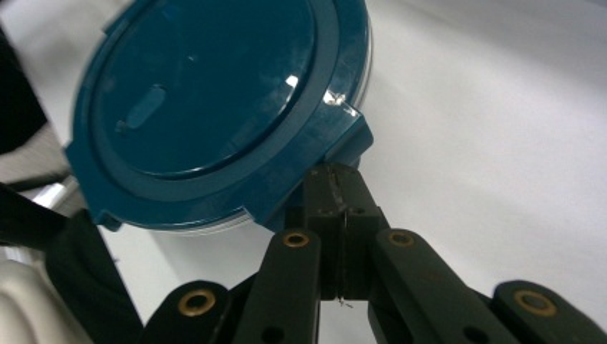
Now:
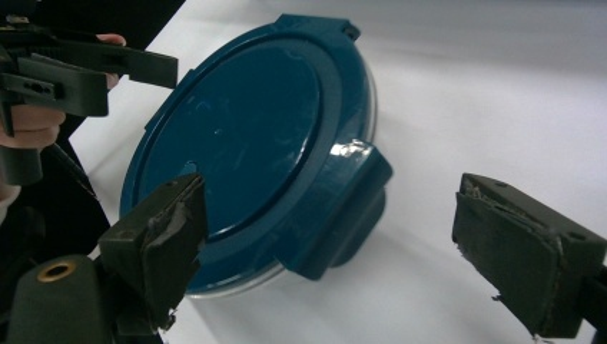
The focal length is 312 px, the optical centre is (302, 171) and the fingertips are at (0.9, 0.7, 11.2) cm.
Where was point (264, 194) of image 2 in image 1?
[240, 140]
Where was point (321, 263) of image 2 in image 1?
[287, 218]
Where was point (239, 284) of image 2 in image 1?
[204, 226]
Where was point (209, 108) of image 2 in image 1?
[184, 27]
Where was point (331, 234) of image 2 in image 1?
[303, 194]
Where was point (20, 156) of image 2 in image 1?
out of view
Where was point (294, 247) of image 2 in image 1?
[264, 201]
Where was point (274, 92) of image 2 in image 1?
[265, 28]
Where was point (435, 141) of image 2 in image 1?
[413, 109]
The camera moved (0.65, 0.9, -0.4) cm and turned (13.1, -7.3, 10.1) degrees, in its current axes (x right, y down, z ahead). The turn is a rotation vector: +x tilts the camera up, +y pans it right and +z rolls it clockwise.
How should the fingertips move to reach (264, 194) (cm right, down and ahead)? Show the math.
Same point in image 1: (240, 140)
Lens distortion: small
With the camera's turn undone = (240, 140) rotated by (-13.1, 7.3, -10.1) degrees = (282, 219)
Disparity in y = 219 - 194 = 25 px
Pixels from centre = 219 - 171 = 48 px
Depth = (focal length * move down - pixels from centre * move ahead) / disparity = (312 * 0.9 - 48 * (-0.4)) / 25 = (280.8 - (-19.2)) / 25 = 300 / 25 = 12.0 cm
Right of the camera = (x - centre x) * depth / focal length = (264 - 302) * 12.0 / 312 = -1.5 cm
Down from the camera = (y - centre y) * depth / focal length = (194 - 171) * 12.0 / 312 = 0.9 cm
From the fingertips = (right, down, depth) - fingertips = (-1.5, 0.9, 12.0) - (0.9, 0.7, 11.2) = (-2.4, 0.2, 0.8) cm
Between the fingers? maybe
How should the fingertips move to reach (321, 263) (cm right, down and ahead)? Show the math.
Same point in image 1: (287, 218)
Lens distortion: small
With the camera's turn undone = (287, 218) rotated by (-13.1, 7.3, -10.1) degrees = (343, 293)
Disparity in y = 293 - 263 = 30 px
Pixels from centre = 293 - 171 = 122 px
Depth = (focal length * move down - pixels from centre * move ahead) / disparity = (312 * 0.9 - 122 * (-0.4)) / 30 = (280.8 - (-48.8)) / 30 = 329.6 / 30 = 11.0 cm
Right of the camera = (x - centre x) * depth / focal length = (321 - 302) * 11.0 / 312 = 0.7 cm
Down from the camera = (y - centre y) * depth / focal length = (263 - 171) * 11.0 / 312 = 3.2 cm
From the fingertips = (right, down, depth) - fingertips = (0.7, 3.2, 11.0) - (0.9, 0.7, 11.2) = (-0.2, 2.5, -0.2) cm
Between the fingers? no
